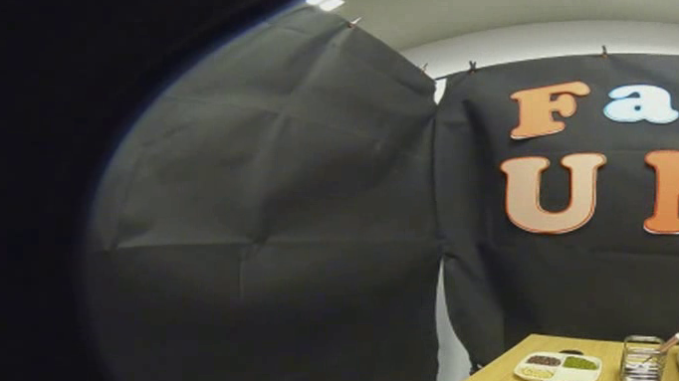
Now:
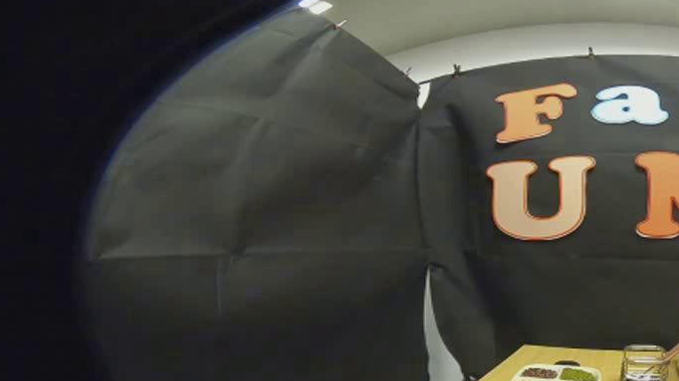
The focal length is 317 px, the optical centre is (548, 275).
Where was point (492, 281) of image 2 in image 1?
[503, 272]
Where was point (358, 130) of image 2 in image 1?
[376, 125]
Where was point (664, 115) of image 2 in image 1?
[675, 115]
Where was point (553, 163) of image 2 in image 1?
[565, 160]
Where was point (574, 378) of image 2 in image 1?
[577, 366]
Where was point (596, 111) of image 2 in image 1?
[609, 110]
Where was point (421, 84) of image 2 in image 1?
[437, 79]
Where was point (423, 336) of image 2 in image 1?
[434, 325]
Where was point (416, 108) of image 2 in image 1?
[433, 104]
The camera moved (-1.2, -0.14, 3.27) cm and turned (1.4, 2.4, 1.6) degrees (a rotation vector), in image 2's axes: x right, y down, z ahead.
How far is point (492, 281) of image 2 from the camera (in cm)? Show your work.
In image 1: (503, 272)
Lens distortion: small
Corrected for the turn = (503, 272) rotated by (-1.4, -2.4, -1.6) degrees = (489, 281)
Disparity in x = 489 - 492 = -3 px, too small to triangulate
Estimated depth ≈ 97.2 cm
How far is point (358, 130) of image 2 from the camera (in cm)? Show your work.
In image 1: (376, 125)
Lens distortion: too large to triangulate
Estimated depth ≈ 72.2 cm
